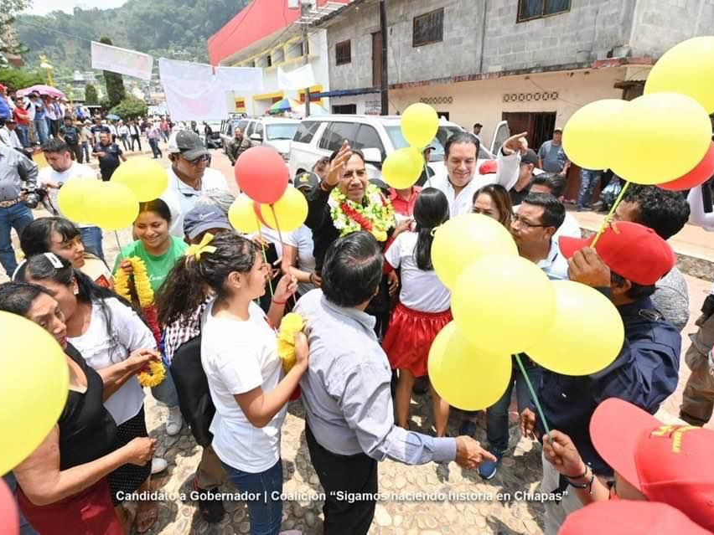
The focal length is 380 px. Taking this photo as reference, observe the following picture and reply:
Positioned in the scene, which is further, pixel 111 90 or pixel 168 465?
pixel 111 90

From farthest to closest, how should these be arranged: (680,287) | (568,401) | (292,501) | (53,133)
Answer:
(53,133)
(292,501)
(680,287)
(568,401)

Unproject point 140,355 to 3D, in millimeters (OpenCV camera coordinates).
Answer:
(-1037, 421, 1769)

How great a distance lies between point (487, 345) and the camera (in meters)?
1.15

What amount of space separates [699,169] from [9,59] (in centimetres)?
3275

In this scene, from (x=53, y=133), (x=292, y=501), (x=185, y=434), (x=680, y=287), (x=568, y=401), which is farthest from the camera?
(x=53, y=133)

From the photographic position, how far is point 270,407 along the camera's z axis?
140 cm

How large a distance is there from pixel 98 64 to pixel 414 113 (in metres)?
9.41

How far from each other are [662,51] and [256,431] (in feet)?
33.4

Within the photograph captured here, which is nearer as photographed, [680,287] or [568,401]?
[568,401]

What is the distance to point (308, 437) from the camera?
5.59 feet

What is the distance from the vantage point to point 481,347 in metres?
1.20

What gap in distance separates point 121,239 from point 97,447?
22.0ft

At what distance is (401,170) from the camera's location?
3.05 metres

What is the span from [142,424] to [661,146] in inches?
104

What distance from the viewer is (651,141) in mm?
1440

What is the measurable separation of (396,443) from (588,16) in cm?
997

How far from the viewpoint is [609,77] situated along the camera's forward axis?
797 centimetres

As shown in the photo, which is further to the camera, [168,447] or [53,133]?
[53,133]

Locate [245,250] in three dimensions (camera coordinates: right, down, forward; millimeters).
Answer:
(-459, -68, 1530)

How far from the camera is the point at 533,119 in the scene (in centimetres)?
983

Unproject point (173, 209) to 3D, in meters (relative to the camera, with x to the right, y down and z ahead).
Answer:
(-1.39, -0.44, 2.82)

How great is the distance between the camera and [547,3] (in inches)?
345
